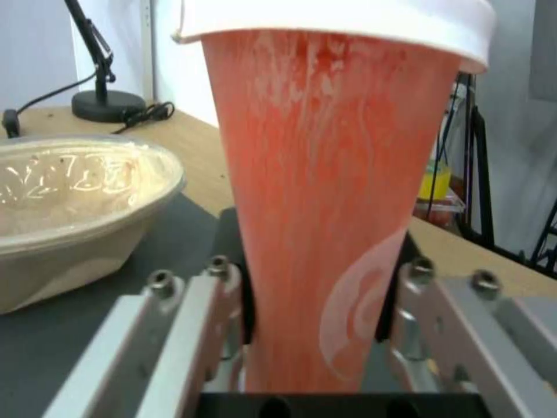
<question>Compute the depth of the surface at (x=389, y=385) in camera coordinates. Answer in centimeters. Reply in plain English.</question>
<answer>The surface at (x=389, y=385) sits 21.8 cm from the camera.</answer>
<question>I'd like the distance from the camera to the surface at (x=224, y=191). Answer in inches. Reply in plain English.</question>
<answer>The estimated depth of the surface at (x=224, y=191) from the camera is 17.2 in.</answer>
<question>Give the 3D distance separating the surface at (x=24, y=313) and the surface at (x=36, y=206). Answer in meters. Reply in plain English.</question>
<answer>The straight-line distance between the surface at (x=24, y=313) and the surface at (x=36, y=206) is 0.075 m.</answer>
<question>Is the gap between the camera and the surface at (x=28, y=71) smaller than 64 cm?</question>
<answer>no</answer>
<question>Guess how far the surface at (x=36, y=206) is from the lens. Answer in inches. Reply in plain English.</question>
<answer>In camera coordinates, the surface at (x=36, y=206) has a depth of 10.2 in.</answer>
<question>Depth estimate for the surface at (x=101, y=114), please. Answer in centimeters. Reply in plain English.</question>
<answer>Looking through the camera, the surface at (x=101, y=114) is about 58.5 cm away.</answer>
